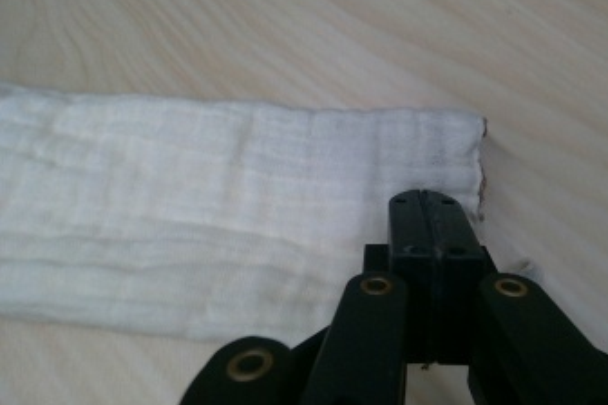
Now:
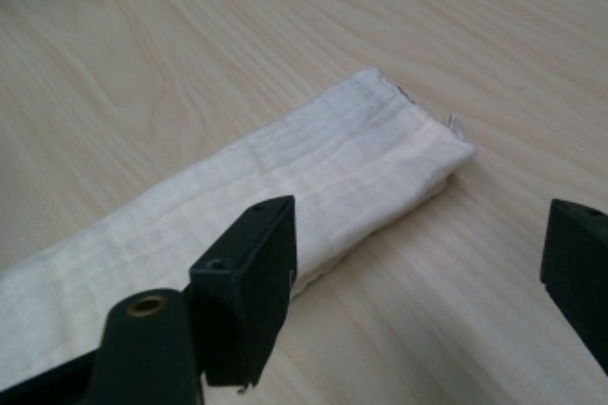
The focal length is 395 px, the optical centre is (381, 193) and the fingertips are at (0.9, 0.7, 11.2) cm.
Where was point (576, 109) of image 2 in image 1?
[580, 39]
